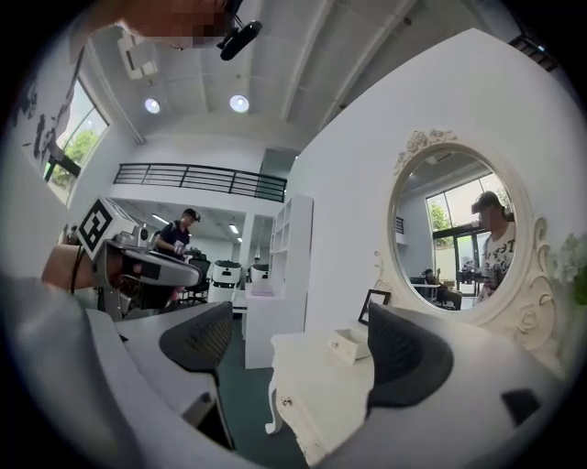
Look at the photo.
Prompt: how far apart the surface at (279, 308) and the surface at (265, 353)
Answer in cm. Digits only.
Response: 52

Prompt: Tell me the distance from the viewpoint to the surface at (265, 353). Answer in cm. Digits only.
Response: 116

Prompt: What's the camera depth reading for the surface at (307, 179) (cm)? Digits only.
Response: 194

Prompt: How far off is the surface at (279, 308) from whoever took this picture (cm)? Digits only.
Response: 129

